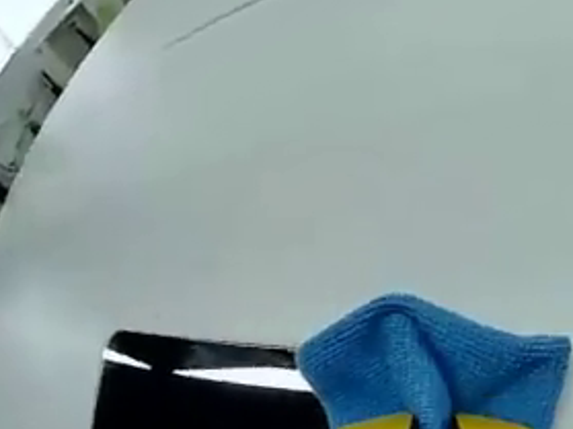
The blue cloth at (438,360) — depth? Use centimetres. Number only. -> 10.6
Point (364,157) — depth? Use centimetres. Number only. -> 20.8
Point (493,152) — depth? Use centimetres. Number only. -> 16.6
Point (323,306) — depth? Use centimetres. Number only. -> 17.7
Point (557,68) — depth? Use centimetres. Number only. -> 16.8
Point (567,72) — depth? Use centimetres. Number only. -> 16.4
